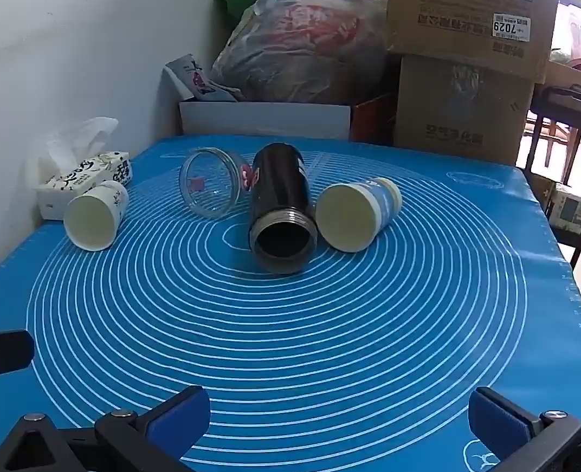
[INFO] farther of the spot at pixel (x=65, y=176) and the spot at pixel (x=258, y=123): The spot at pixel (x=258, y=123).
[INFO] the spot at pixel (x=563, y=72) depth: 59.7 cm.
[INFO] depth to the spot at pixel (x=31, y=112): 47.7 cm.
[INFO] the spot at pixel (x=209, y=356) z distance from camera: 29.7 cm.
[INFO] the spot at pixel (x=72, y=63) depth value: 52.7 cm.
[INFO] estimated depth of the spot at pixel (x=243, y=463): 21.8 cm.
